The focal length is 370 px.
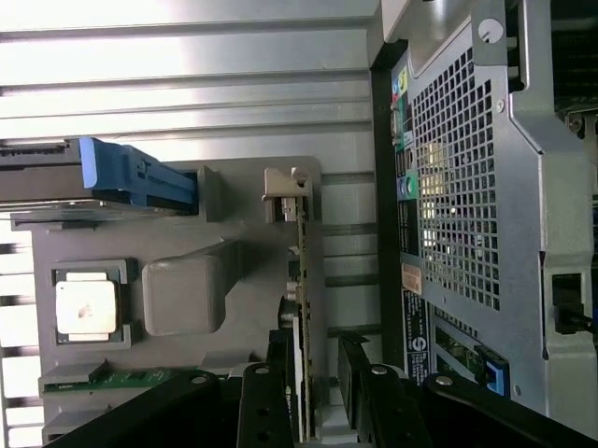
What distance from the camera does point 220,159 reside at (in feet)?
0.93

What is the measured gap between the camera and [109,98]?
28.1 centimetres

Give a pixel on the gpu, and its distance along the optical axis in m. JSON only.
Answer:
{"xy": [302, 272], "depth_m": 0.201}

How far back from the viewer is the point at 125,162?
133mm

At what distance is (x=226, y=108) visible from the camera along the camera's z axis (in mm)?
283

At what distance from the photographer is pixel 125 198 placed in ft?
0.48

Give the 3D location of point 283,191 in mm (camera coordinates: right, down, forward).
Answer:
(-6, -16, 159)

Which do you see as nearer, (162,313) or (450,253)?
(162,313)

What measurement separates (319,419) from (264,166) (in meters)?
0.19

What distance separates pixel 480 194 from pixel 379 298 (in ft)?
0.46

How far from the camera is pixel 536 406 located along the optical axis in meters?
0.12

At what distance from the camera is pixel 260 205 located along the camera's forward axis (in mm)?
278

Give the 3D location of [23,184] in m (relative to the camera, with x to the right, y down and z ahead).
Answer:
(-0.096, -0.015, 0.127)

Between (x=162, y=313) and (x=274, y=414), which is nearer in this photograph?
(x=274, y=414)

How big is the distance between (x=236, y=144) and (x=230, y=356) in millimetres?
162

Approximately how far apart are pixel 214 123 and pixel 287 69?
0.07m

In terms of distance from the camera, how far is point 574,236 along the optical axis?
0.12m

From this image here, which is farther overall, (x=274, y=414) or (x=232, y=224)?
(x=232, y=224)
